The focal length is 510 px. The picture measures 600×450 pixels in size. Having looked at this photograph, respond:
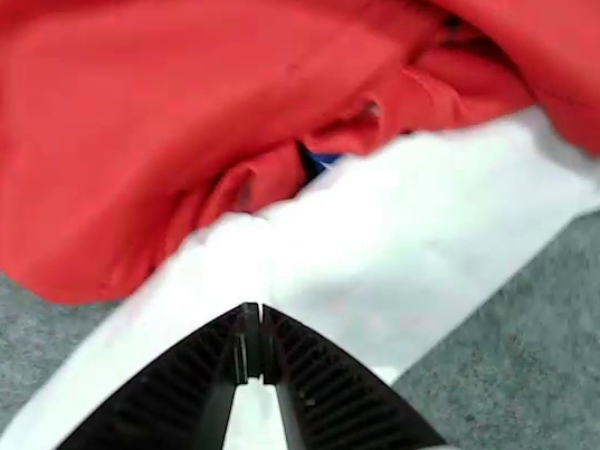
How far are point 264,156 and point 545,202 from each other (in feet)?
0.334

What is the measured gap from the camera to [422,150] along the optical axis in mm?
175

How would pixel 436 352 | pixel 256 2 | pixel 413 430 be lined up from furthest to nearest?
1. pixel 436 352
2. pixel 256 2
3. pixel 413 430

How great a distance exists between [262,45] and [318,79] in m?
0.020

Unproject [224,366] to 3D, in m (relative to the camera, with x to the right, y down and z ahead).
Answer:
(-0.016, 0.030, 0.107)

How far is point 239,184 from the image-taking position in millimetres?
168

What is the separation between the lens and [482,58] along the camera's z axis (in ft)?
0.566

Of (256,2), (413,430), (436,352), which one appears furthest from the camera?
(436,352)

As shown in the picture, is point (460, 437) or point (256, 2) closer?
point (256, 2)

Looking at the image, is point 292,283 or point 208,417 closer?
point 208,417

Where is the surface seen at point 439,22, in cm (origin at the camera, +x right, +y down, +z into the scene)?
(4.4, -6.4, 16.6)

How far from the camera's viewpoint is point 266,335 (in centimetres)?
12.0

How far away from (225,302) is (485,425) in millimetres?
137

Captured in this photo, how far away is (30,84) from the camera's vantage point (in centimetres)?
14.9

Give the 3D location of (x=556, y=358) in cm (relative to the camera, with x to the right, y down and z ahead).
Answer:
(11.0, 5.7, 22.2)

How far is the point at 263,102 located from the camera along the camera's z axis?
0.517 ft

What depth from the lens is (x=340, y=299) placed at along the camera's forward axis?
0.575 feet

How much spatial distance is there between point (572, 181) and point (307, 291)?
0.102 metres

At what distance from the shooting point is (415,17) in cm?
16.3

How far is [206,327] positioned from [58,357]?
0.115 metres

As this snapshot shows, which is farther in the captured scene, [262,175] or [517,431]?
[517,431]

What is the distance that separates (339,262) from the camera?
17.0cm

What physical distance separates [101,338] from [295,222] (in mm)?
78
